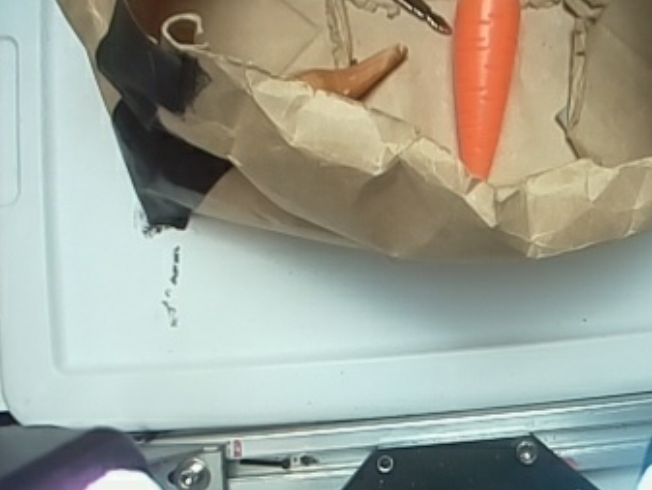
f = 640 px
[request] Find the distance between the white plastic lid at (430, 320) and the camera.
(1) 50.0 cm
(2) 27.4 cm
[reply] 2
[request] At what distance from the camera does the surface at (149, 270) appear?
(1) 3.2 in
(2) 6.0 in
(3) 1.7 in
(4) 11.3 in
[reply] 4
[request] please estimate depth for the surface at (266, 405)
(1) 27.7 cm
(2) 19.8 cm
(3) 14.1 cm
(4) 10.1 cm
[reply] 1
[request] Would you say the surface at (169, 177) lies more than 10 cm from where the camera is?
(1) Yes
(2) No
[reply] 1
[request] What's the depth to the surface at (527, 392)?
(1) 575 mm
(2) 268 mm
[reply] 2
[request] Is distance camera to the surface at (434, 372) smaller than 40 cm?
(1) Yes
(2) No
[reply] 1
